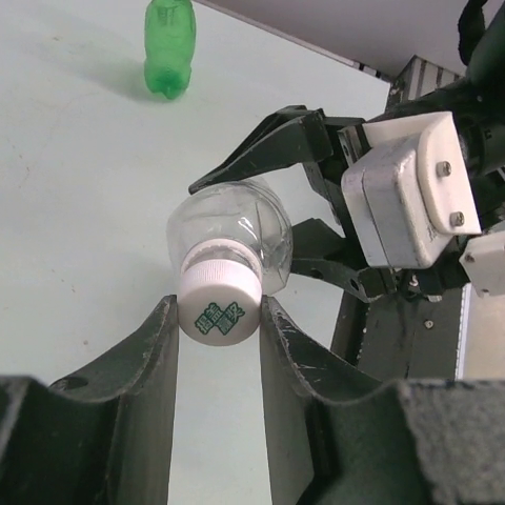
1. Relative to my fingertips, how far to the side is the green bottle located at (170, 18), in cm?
5.7 cm to the left.
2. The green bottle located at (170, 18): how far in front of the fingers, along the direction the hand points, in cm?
40.1 cm.
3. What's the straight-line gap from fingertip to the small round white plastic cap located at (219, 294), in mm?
16 mm.
